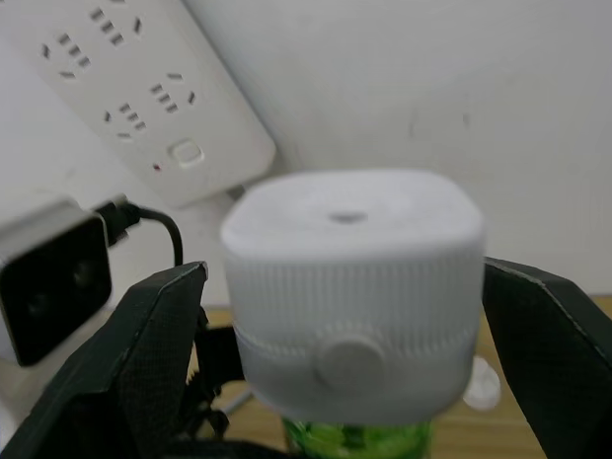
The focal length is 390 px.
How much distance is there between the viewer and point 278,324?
7.5 centimetres

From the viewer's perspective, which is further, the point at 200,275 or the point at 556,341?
the point at 200,275

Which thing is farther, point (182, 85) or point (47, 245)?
point (182, 85)

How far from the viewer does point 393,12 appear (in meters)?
0.20

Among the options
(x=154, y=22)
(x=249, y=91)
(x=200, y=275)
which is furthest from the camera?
(x=249, y=91)

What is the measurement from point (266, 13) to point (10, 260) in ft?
0.57

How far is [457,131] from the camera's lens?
233 millimetres

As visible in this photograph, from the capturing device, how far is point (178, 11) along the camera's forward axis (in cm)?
18.7

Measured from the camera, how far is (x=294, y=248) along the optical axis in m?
0.07

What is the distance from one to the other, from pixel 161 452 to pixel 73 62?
8.62 inches

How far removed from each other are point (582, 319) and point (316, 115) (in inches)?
7.82

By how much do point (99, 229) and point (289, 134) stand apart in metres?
0.15

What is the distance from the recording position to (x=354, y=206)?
0.08m

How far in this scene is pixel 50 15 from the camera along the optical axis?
0.635ft

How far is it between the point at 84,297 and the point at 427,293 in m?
0.11

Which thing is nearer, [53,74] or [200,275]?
[200,275]

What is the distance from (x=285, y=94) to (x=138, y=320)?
19.2 centimetres

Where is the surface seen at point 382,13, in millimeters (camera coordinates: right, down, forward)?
(40, -113, 200)

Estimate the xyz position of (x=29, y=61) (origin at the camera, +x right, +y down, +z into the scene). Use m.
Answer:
(-0.155, -0.094, 0.212)

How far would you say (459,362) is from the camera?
0.264 ft

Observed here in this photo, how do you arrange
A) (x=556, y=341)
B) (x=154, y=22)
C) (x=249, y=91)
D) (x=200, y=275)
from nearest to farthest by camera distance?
(x=556, y=341) < (x=200, y=275) < (x=154, y=22) < (x=249, y=91)

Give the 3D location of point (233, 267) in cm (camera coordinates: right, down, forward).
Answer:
(-1.5, 0.8, 7.8)

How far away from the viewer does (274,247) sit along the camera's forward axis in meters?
0.07
